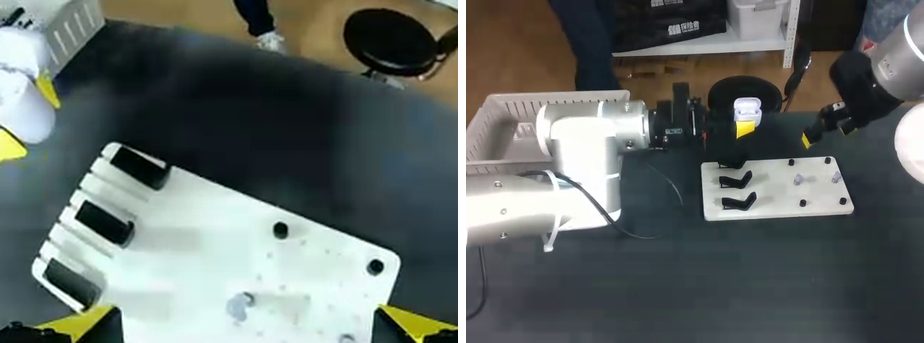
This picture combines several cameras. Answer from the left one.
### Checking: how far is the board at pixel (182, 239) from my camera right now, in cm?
Approximately 28 cm.

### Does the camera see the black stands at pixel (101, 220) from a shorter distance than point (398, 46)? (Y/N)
Y

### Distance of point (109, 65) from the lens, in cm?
The depth is 43 cm.

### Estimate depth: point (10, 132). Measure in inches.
The camera is 5 in from point (10, 132).

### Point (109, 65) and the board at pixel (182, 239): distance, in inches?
It's about 11 in.

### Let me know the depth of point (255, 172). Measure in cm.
I'd say 31 cm.

